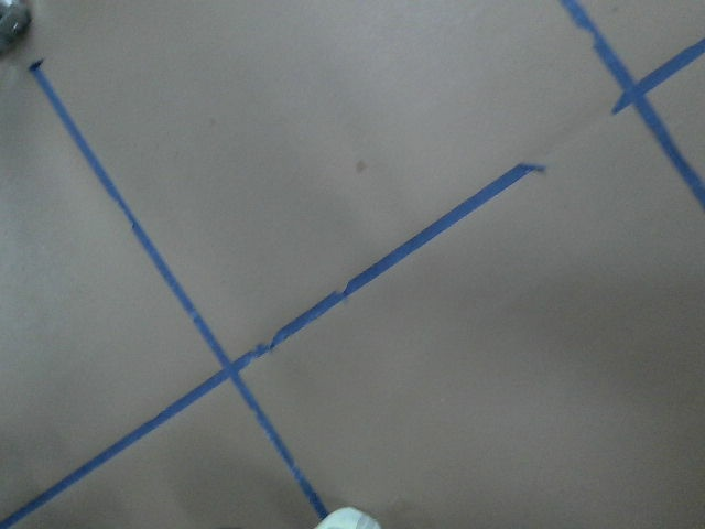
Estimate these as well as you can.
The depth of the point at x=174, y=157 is 45.7 cm.
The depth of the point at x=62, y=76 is 47.5 cm.
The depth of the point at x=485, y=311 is 40.9 cm.
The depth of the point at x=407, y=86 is 40.5 cm.
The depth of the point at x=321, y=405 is 44.9 cm.
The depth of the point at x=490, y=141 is 39.4 cm.
